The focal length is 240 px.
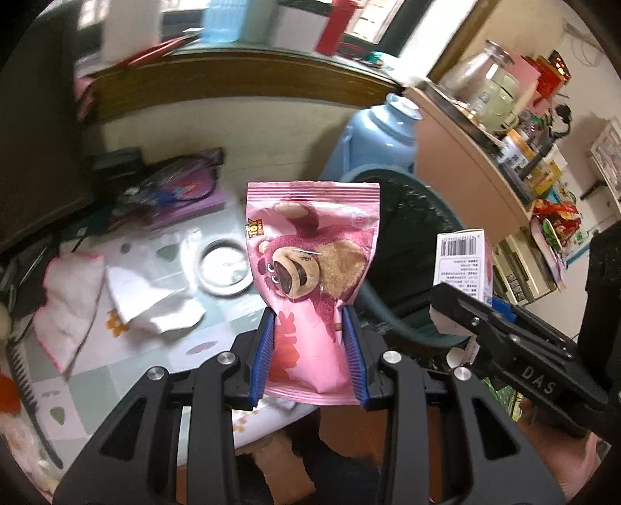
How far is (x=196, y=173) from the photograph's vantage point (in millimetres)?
393

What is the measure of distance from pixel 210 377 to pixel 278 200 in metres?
0.099

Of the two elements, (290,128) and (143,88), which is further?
(290,128)

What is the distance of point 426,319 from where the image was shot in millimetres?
357

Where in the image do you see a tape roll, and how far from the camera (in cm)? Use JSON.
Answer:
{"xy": [221, 268], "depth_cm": 35.7}

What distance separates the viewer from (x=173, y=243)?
34.7 centimetres

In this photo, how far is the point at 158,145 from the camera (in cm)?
34.6

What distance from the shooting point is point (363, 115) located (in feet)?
1.246

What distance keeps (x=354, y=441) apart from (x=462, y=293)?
121.6 centimetres

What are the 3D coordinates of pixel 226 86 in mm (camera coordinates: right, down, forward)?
(-137, -276, 309)

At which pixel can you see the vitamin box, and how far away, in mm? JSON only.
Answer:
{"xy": [462, 264], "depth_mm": 135}

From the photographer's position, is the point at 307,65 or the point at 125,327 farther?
the point at 307,65

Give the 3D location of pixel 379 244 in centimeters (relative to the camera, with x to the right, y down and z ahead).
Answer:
(14.2, -1.8, 46.6)

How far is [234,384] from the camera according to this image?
0.227ft

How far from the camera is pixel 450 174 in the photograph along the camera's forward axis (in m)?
0.433

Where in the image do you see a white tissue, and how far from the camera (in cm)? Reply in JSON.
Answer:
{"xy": [151, 303], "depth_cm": 25.5}

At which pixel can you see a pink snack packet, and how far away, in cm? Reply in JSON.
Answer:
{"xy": [311, 253], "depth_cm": 13.0}

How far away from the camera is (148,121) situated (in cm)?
29.3

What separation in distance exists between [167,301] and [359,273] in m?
0.288

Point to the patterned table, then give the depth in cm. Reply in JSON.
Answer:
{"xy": [128, 373], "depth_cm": 23.1}

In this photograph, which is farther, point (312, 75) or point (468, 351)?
point (312, 75)

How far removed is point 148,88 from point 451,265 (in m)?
0.432

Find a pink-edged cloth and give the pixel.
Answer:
[70,303]
